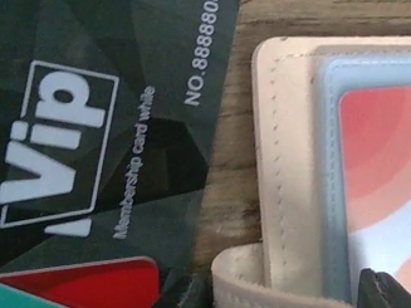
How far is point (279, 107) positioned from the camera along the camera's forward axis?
0.308 feet

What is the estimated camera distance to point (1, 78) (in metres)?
0.091

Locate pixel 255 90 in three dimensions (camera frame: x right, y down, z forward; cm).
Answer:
(1.0, -1.2, 9.4)

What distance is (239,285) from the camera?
0.083 meters

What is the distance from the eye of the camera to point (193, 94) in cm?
9.7

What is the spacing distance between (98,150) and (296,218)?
0.039 m

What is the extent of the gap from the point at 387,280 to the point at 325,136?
0.029m

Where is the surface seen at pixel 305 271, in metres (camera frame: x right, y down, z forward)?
(0.020, 0.023, 0.097)

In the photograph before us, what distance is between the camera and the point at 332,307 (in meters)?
0.069

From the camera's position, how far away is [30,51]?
91 mm

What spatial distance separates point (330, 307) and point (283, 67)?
45 mm

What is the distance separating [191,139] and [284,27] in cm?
2.9

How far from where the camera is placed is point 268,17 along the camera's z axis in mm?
98

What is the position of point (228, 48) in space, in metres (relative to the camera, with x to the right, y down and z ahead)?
(0.005, -0.021, 0.097)

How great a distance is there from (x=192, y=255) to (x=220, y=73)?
3.7 cm

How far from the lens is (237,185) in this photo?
0.101 m

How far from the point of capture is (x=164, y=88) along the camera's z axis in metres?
0.096

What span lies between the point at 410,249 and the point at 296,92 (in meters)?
0.040
